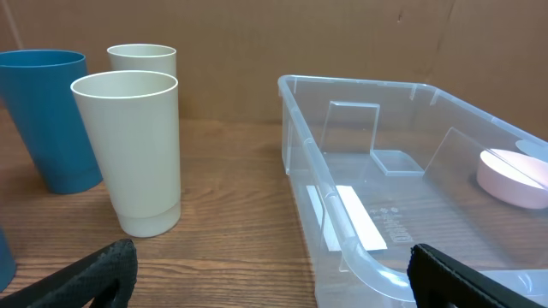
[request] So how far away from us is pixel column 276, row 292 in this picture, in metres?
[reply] 0.267 m
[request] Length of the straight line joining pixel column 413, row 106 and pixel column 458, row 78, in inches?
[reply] 8.0 in
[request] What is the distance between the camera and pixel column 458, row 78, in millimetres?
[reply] 595 mm
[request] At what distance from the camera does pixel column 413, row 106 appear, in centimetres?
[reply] 48.7 cm
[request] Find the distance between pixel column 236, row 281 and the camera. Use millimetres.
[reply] 274 mm
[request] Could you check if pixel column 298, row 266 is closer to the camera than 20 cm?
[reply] no
